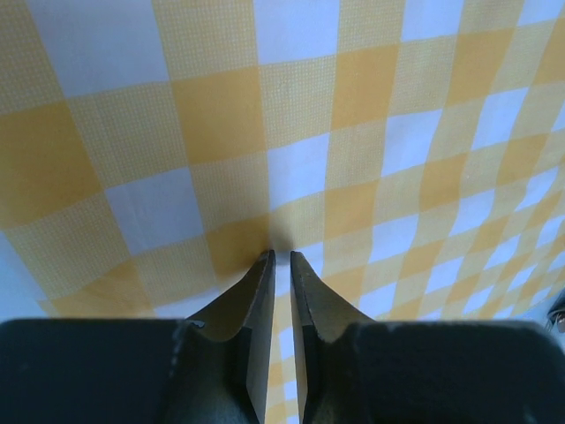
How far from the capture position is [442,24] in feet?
0.37

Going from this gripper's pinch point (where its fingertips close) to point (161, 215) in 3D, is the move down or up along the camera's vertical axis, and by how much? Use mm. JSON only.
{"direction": "up", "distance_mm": 18}

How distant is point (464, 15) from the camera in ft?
0.37

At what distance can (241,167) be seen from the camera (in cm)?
11.4

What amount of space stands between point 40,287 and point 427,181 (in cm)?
15.5

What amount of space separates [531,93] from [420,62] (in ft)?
0.23

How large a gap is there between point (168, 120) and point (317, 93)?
4.5 centimetres

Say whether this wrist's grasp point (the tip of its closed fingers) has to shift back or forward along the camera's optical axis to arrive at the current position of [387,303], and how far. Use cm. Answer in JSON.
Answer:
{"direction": "forward", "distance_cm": 6.0}

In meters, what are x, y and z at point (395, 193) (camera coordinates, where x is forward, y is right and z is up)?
(0.151, 0.048, 0.010)

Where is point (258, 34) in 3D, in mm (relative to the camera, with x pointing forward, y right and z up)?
(93, -7, 49)

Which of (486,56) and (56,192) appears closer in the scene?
(56,192)

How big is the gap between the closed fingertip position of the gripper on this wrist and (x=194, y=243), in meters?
0.04

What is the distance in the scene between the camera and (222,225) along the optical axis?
125 millimetres

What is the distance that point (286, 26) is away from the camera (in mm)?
93

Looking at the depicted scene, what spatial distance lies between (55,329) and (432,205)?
0.17m

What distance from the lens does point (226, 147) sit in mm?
108

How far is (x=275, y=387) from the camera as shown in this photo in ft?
0.71

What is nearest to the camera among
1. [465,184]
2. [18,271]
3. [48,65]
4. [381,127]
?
[48,65]

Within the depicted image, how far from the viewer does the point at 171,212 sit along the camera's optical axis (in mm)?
114

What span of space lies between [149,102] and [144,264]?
0.06 metres

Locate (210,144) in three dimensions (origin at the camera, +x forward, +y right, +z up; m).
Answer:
(0.105, -0.023, 0.022)

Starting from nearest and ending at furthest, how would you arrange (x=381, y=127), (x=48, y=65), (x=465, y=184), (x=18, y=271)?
1. (x=48, y=65)
2. (x=18, y=271)
3. (x=381, y=127)
4. (x=465, y=184)

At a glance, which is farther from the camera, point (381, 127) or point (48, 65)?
point (381, 127)

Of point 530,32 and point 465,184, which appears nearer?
point 530,32

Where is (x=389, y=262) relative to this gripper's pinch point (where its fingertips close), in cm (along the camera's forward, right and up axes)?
(3.2, 5.7, -0.7)

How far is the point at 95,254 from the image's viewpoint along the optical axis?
0.11 metres

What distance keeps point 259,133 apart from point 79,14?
5.3 cm
